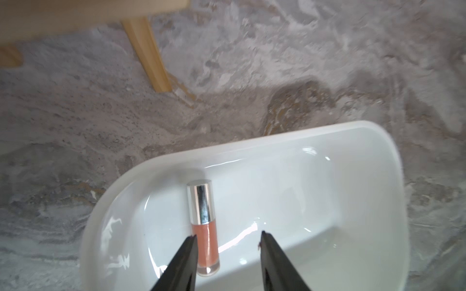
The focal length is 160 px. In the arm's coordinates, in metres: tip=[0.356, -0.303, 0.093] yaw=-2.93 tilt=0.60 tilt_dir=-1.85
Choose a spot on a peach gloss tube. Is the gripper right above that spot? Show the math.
Peach gloss tube: at (203, 225)
Going straight down, the gripper lands at: (212, 215)
Gap right in the picture ~ -0.009 m
Gap up in the picture ~ -0.006 m
Picture right, in the arm's axes = (cos(yaw), sin(yaw)) = (cos(-2.93), sin(-2.93)) = (-0.978, -0.210)
Picture up, in the arm's axes = (-sin(yaw), cos(yaw)) = (0.210, -0.978)
Move = gap right * picture right + gap up * picture up = -0.009 * (-0.978, -0.210) + (-0.006) * (0.210, -0.978) = (0.008, 0.008) m
Goal = tip + move = (0.356, -0.303) + (0.008, 0.008) = (0.364, -0.295) m
Distance to move = sqrt(0.008**2 + 0.008**2) = 0.011 m
Lined up (within 0.02 m)? 0.011 < 0.02, so yes
